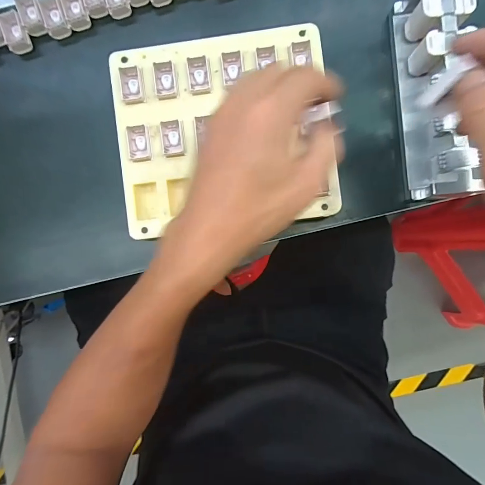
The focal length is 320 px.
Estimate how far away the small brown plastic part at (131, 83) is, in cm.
30.4
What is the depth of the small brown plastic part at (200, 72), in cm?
30.3
